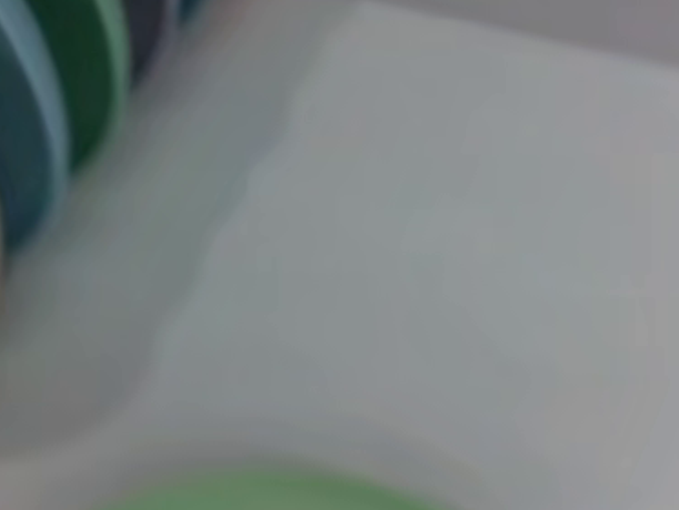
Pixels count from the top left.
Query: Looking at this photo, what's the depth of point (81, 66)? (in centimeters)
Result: 32.8cm
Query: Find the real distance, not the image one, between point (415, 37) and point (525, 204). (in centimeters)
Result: 9.5cm
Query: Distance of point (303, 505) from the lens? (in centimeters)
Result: 31.9cm
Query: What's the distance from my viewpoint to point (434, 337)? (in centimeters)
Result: 34.7cm
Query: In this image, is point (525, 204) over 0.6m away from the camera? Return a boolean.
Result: False
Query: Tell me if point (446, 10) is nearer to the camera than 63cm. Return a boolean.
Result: True
